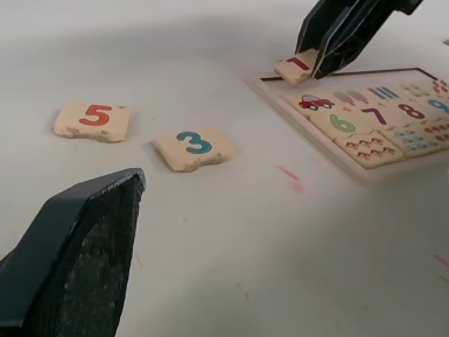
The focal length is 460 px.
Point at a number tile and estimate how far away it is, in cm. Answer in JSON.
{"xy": [104, 123], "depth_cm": 23.6}
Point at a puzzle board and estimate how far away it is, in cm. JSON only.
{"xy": [380, 121], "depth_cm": 30.9}
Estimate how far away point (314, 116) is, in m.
0.296
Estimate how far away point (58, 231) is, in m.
0.067
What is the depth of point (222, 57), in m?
0.350
